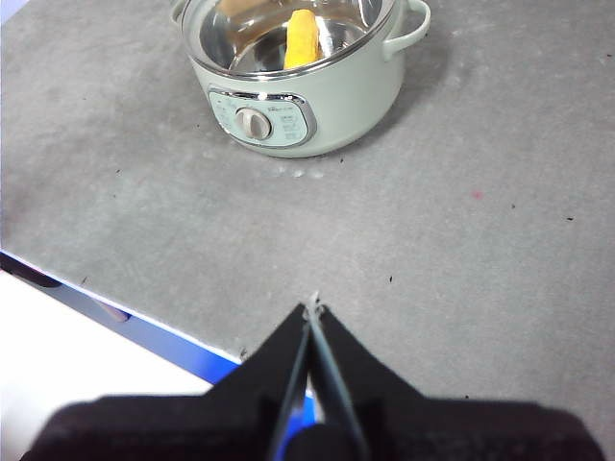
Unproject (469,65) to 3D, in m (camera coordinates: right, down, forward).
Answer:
(0.197, -0.209, 0.556)

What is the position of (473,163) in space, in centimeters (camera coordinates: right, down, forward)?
(17.5, -7.3, 48.1)

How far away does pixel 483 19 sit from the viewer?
59.4 cm

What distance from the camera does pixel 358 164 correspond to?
0.510m

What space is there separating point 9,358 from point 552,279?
1.808ft

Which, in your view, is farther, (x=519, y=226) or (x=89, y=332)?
(x=89, y=332)

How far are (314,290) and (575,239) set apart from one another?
0.255 metres

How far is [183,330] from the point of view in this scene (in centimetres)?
44.5

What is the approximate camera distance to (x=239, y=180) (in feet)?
1.749

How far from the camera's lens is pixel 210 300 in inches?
18.00

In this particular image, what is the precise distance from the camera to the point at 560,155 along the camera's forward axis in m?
0.465

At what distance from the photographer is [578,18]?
0.561 metres

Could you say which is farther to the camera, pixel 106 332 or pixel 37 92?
pixel 37 92

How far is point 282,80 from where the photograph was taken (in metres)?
0.414

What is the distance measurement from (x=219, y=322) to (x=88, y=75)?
0.499 m

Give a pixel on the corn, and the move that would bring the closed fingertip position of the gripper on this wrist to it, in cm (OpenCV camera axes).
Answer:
(300, 39), offset (-1.9, -25.7, 39.7)

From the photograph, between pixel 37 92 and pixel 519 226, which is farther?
pixel 37 92

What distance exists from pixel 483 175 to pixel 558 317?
0.543 ft
